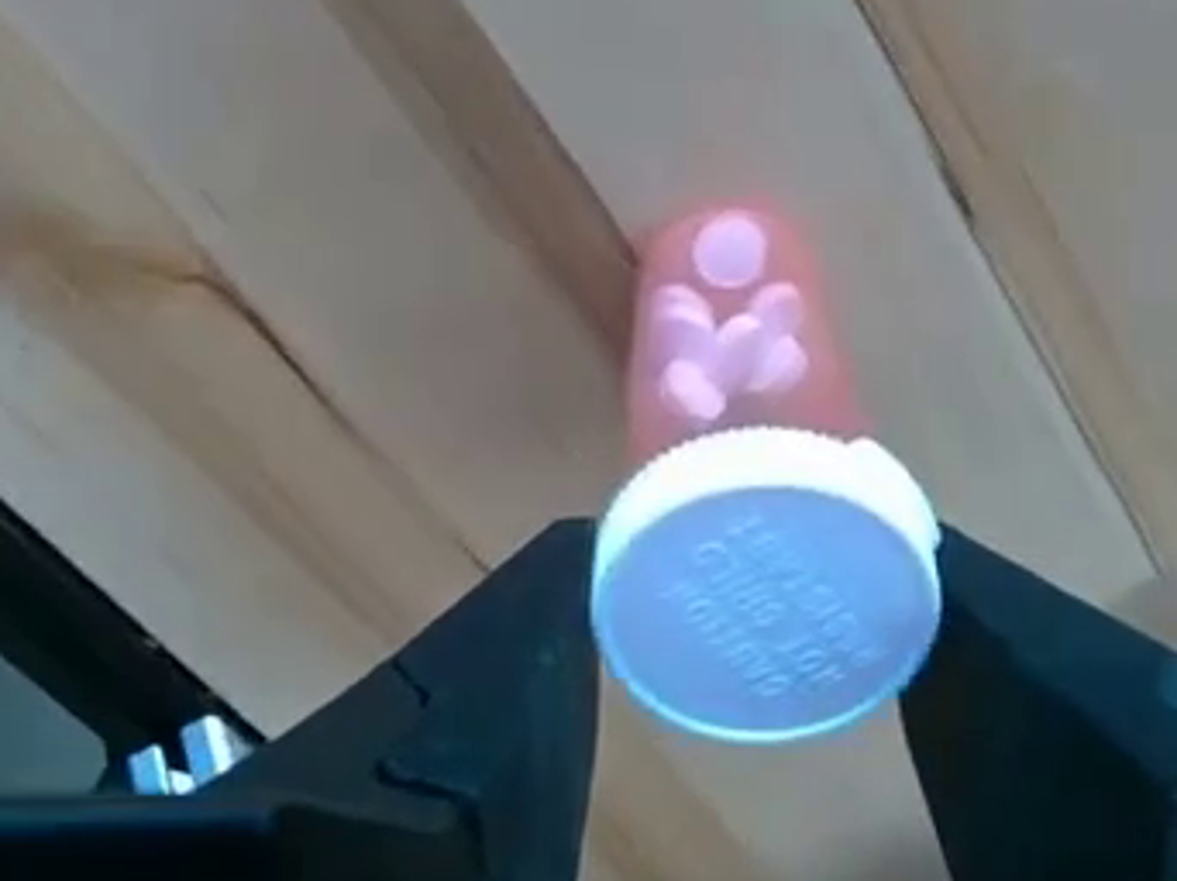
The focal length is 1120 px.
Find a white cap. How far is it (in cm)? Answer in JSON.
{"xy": [765, 542], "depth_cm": 8.1}
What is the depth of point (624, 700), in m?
0.174
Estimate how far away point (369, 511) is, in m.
0.158
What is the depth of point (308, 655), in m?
0.171
